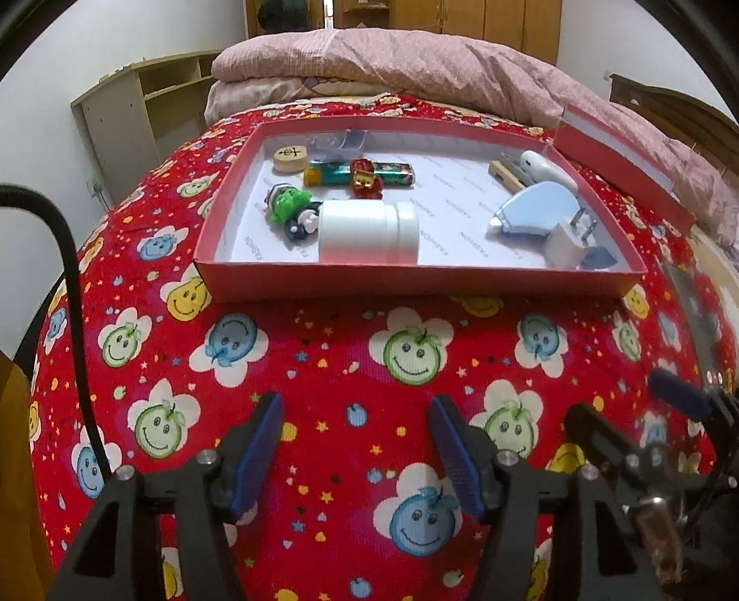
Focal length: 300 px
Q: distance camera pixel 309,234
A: ~0.172 m
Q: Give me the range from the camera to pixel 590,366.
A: ~0.133 m
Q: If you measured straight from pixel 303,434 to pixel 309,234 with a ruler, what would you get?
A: ~0.112 m
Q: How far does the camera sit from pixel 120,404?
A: ~0.104 m
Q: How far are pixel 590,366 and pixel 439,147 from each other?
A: ~0.217 m
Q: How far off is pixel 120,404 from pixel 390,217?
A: ~0.160 m
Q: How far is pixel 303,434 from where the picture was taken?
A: ~0.110 m
